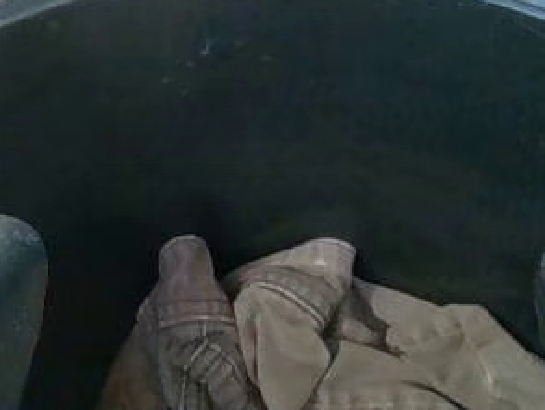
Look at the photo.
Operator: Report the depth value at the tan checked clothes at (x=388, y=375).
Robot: 29.3 cm
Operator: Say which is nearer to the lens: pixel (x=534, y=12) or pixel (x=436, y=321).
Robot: pixel (x=534, y=12)
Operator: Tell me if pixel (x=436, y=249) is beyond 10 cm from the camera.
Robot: yes
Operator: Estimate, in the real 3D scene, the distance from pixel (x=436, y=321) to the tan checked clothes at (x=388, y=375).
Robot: 2.9 cm
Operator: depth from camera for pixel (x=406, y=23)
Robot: 22.5 cm
